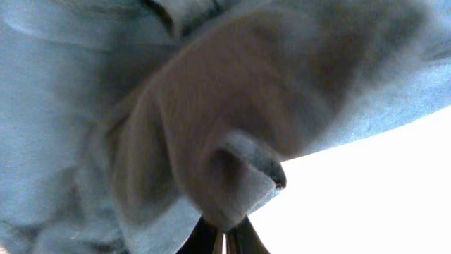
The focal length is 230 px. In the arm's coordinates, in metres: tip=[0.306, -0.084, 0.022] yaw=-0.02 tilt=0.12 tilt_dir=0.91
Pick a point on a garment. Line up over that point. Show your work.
Garment: at (79, 56)
Where the gripper would land: (220, 168)
Gap right in the image ≈ -0.062 m
Gap up in the image ≈ 0.058 m
Image right, in the arm's axes = (cos(yaw), sin(yaw)) = (cos(-0.02), sin(-0.02)) = (1.000, -0.020)
Image up, in the arm's axes = (-sin(yaw), cos(yaw)) = (0.020, 1.000)
Move = gap right · image right + gap up · image up = -0.062 · (1.000, -0.020) + 0.058 · (0.020, 1.000) = (-0.061, 0.059) m
New position = tip + move = (0.306, -0.084) + (-0.061, 0.059) = (0.245, -0.025) m
Length of the move = √((-0.061)² + 0.059²) = 0.085 m
Lined up to begin with (within 0.02 m)? 0.085 ≥ 0.02, so no
